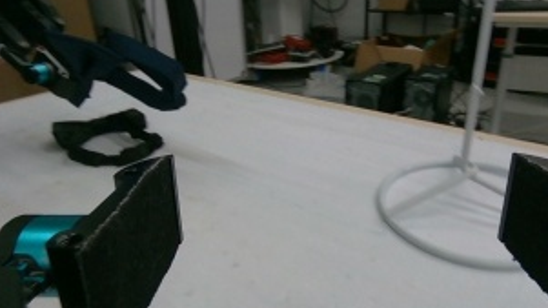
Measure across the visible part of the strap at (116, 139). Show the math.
Physical size ≈ 8.6 cm
Edges: (65, 148), (151, 133)
Size in the image = √((151 − 65)² + (148 − 133)²) = 87 px
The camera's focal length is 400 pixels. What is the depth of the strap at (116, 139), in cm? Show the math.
Distance = focal length × physical size / size in the image = 400 × 8.6 / 87 = 39.5 cm
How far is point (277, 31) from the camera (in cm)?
321.2
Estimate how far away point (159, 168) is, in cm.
8.7
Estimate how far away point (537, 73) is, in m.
1.64
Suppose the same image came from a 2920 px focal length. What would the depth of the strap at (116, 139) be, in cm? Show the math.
Distance = focal length × physical size / size in the image = 2920 × 8.6 / 87 = 288.6 cm
